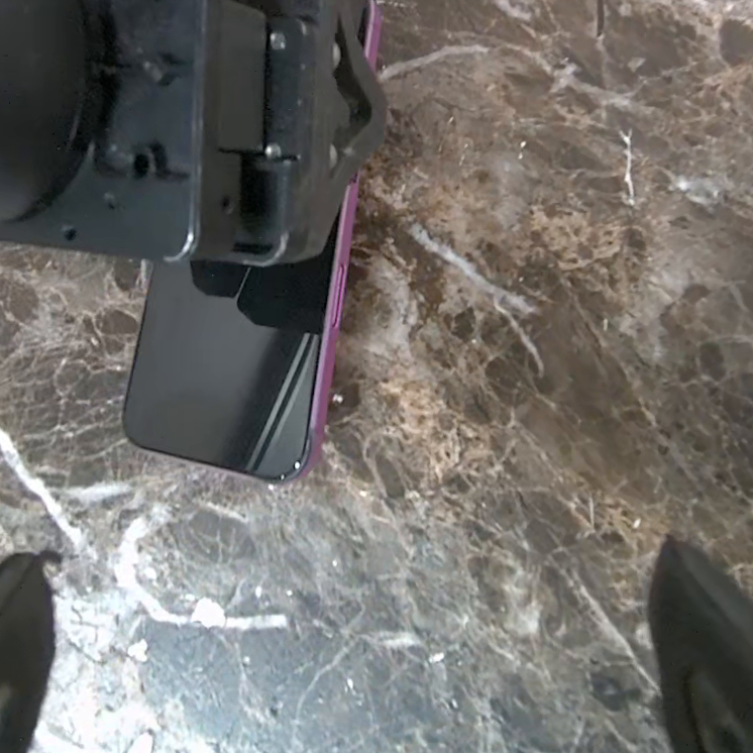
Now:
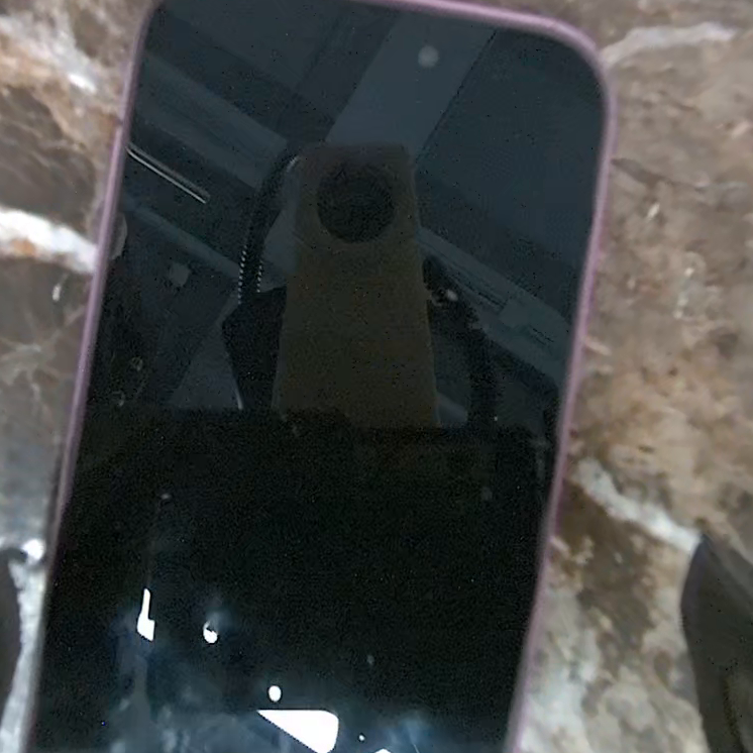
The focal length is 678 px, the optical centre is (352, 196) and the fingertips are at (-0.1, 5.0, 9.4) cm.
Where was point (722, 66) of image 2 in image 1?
[483, 62]
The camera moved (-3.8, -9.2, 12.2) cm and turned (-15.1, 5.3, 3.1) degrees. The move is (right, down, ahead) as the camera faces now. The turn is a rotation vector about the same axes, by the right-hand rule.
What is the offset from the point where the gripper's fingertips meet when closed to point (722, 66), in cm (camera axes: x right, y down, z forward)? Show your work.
Same point in image 1: (483, 62)
Lens distortion: small
With the camera's turn undone = (483, 62) rotated by (15.1, -5.3, -3.1) degrees = (415, -141)
Disparity in x = 415 − 722 = -307 px
Pixels from centre = 415 − 352 = 63 px
Depth = (focal length × move right − pixels from centre × move ahead) / disparity = (678 × (-3.8) − 63 × 12.2) / (-307) = (-2576.4 − 768.6) / (-307) = -3345 / (-307) = 10.9 cm
Right of the camera = (x − centre x) × depth / focal length = (722 − 352) × 10.9 / 678 = 5.9 cm
Down from the camera = (y − centre y) × depth / focal length = (66 − 196) × 10.9 / 678 = -2.1 cm
Offset = (right, down, depth) − fingertips = (5.9, -2.1, 10.9) − (-0.1, 5.0, 9.4) = (6.0, -7.1, 1.5) cm
Would the fingertips close on that exact spot? no
